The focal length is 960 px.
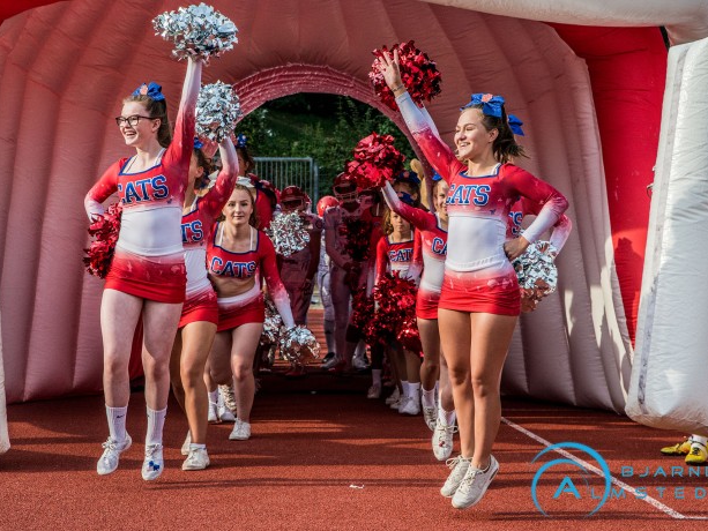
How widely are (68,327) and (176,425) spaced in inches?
59.9

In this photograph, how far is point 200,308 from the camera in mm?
5732

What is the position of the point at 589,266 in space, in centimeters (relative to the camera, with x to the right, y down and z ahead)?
(186, 0, 761)

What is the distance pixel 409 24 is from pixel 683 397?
514 centimetres

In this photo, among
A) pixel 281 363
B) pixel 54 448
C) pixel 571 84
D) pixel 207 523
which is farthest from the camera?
pixel 281 363

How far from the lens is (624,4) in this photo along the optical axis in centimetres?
549

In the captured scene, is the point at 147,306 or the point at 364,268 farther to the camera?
the point at 364,268

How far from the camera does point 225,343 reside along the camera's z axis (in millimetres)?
6565

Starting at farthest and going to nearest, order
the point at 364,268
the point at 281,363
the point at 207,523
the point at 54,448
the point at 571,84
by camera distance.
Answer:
the point at 281,363 → the point at 364,268 → the point at 571,84 → the point at 54,448 → the point at 207,523

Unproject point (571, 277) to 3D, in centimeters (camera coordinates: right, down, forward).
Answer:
(177, 10, 786)

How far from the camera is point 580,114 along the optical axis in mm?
7490

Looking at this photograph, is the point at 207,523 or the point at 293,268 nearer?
the point at 207,523

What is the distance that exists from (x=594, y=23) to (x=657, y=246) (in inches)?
58.3

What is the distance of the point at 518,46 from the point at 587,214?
1.60m

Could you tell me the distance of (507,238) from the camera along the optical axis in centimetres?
685

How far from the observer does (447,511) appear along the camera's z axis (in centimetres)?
464

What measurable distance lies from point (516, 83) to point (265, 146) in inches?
770

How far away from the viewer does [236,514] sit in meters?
4.56

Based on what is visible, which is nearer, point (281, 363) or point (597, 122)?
point (597, 122)

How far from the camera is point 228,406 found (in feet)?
25.7

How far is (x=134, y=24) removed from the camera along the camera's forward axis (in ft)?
27.9

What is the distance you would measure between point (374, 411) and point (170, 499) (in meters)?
3.53

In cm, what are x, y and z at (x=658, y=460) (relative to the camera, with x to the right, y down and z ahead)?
(190, 121, 602)
